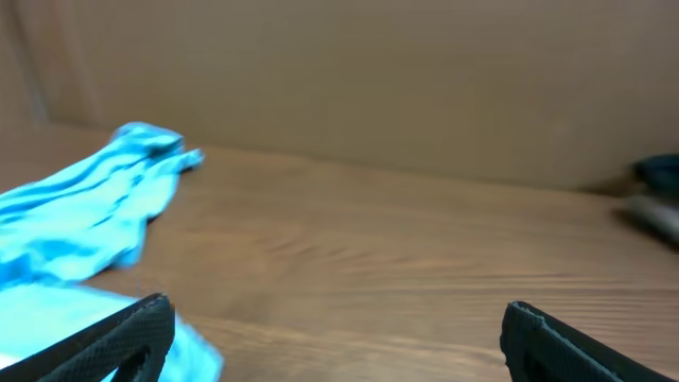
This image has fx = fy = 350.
The brown cardboard wall at pixel 370,73 has a depth from the camera of 54.0 cm.
Looking at the surface at 573,314 and the surface at 272,73, the one further back is the surface at 272,73.
The range from the camera to the surface at 214,76 is 55.0 cm.
